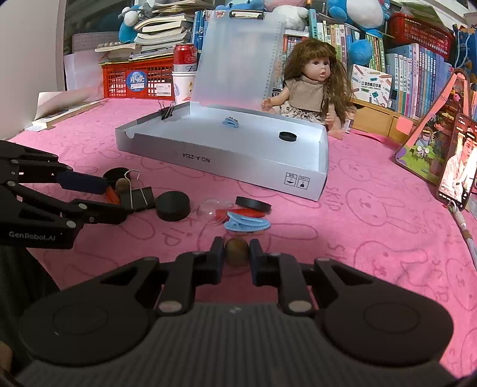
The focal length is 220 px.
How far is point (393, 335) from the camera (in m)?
0.036
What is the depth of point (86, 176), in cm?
18.7
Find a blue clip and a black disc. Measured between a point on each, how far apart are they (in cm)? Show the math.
Blue clip: at (239, 223), depth ≈ 18.7 cm
Black disc: at (173, 204), depth ≈ 19.9 cm
Offset across the image ≈ 6.3 cm
Depth offset = 19.9 − 18.7 = 1.2 cm
Distance = √(offset across the image² + depth offset²) = √(6.3² + 1.2²) = 6.4 cm
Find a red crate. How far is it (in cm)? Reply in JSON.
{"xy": [158, 70], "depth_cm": 61.5}
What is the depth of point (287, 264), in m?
0.084
